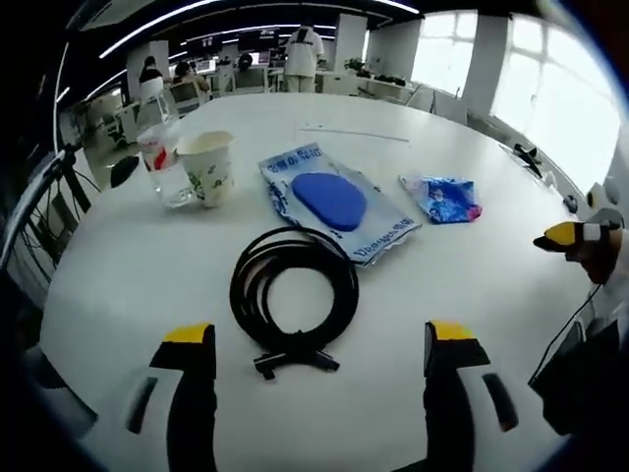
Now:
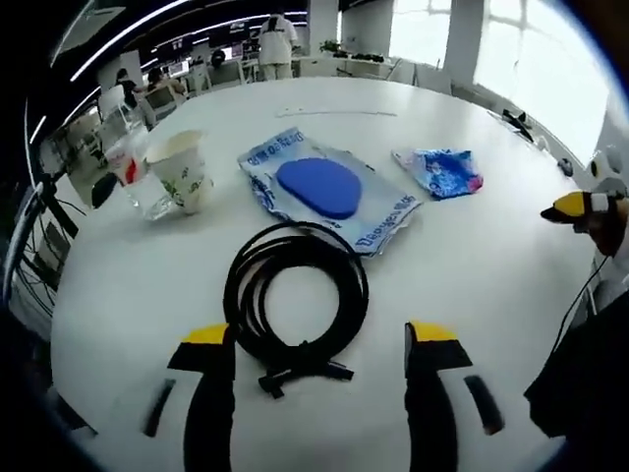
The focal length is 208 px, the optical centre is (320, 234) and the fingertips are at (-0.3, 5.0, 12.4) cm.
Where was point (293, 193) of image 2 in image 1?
[304, 202]
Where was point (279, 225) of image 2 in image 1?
[289, 229]
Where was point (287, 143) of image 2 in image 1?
[306, 156]
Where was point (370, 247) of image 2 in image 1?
[364, 257]
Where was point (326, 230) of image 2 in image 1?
[327, 238]
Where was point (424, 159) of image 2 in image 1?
[427, 186]
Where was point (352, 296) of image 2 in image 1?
[345, 298]
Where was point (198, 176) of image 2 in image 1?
[223, 174]
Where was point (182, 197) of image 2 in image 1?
[204, 190]
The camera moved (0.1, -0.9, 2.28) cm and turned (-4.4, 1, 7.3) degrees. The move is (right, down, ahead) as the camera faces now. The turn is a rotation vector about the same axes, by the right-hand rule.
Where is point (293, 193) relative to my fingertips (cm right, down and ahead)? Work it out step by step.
In image 1: (304, 202)
Lens distortion: small
Corrected for the turn = (304, 202) rotated by (4.4, -1, -7.3) degrees = (295, 188)
Disparity in y = 188 - 193 = -5 px, too small to triangulate
Depth by eye ≈ 21.5 cm
Right of the camera ≈ -2.9 cm
Down from the camera ≈ -4.4 cm
From the fingertips = (right, down, depth) - fingertips = (-2.9, -4.4, 21.5) - (-0.3, 5.0, 12.4) = (-2.6, -9.4, 9.1) cm
Would the fingertips close on that exact spot? no
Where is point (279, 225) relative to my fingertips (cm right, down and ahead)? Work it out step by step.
In image 1: (289, 229)
Lens distortion: small
Corrected for the turn = (289, 229) rotated by (4.4, -1, -7.3) degrees = (284, 217)
Disparity in y = 217 - 225 = -8 px, too small to triangulate
Depth by eye ≈ 19.0 cm
Right of the camera = (x - centre x) × depth / focal length = (279 - 320) × 19.0 / 208 = -3.7 cm
Down from the camera = (y - centre y) × depth / focal length = (225 - 234) × 19.0 / 208 = -0.8 cm
From the fingertips = (right, down, depth) - fingertips = (-3.7, -0.8, 19.0) - (-0.3, 5.0, 12.4) = (-3.4, -5.8, 6.6) cm
Would the fingertips close on that exact spot? no
